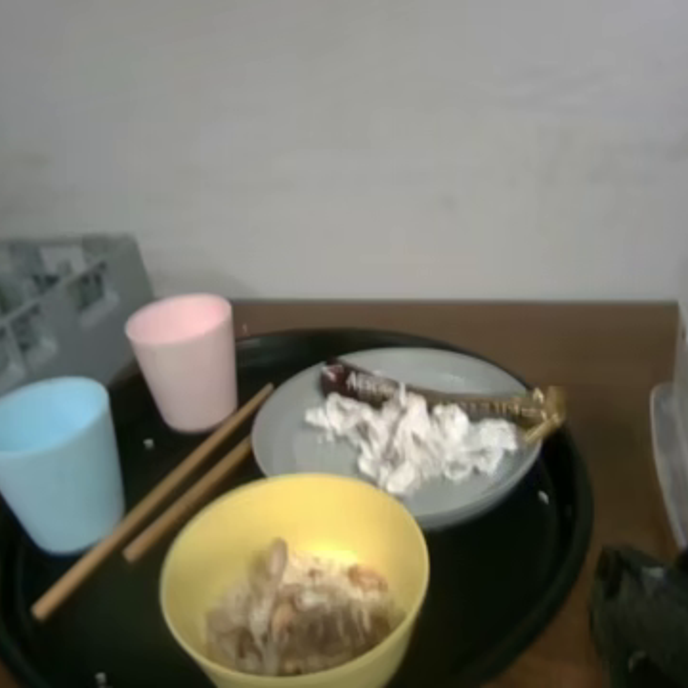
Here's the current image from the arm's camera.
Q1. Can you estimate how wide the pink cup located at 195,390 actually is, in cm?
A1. ~7 cm.

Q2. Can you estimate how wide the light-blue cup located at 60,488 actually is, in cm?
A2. ~7 cm.

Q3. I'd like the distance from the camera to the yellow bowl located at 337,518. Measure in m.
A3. ~0.33 m.

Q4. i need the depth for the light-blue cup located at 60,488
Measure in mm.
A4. ~336 mm.

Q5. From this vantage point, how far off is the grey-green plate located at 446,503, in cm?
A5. ~36 cm.

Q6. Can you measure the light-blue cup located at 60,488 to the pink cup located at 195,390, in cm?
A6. ~13 cm.

